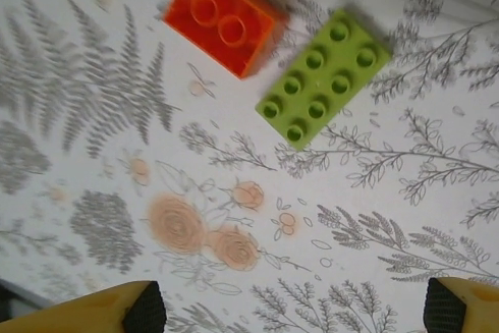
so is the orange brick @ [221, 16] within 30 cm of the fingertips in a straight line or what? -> Yes.
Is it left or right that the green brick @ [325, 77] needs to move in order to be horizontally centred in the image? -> Left.
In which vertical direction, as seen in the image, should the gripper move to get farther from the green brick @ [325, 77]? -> Down.
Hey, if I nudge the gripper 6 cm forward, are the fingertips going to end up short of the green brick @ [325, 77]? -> Yes.
